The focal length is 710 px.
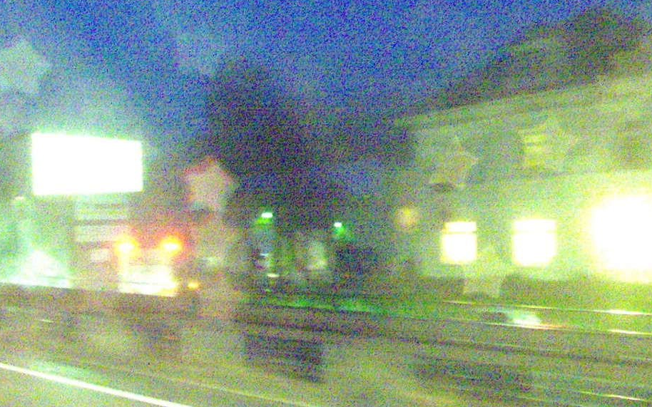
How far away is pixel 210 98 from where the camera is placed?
50.4m

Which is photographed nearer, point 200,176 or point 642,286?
point 642,286

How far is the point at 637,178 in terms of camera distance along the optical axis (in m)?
30.9

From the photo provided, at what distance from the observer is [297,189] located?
5220cm

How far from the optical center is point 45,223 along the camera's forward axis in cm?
5517

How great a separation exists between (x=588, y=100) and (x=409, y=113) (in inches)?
366

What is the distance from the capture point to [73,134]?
6095 cm

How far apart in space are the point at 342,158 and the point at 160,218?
51.3 ft

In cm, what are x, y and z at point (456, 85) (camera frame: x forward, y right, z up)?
(3871, 675, 601)

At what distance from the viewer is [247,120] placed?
4706 cm

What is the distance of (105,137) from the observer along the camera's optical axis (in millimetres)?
64145

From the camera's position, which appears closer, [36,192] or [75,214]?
[75,214]

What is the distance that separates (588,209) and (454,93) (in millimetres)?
9308

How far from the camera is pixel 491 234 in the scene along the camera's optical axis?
3574 centimetres

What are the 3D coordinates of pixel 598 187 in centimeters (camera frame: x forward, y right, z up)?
(3209, 1162, 65)

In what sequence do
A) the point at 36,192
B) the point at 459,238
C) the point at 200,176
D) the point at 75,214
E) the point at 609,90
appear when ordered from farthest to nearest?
the point at 36,192, the point at 75,214, the point at 200,176, the point at 459,238, the point at 609,90

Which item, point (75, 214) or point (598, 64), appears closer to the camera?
point (598, 64)

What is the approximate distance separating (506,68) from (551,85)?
482cm

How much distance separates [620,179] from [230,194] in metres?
30.6

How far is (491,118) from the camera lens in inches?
1411

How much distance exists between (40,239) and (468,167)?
3610cm

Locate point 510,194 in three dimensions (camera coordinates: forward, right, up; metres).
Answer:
(34.91, 8.61, 0.41)

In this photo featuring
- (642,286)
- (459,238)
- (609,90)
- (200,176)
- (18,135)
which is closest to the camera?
(642,286)
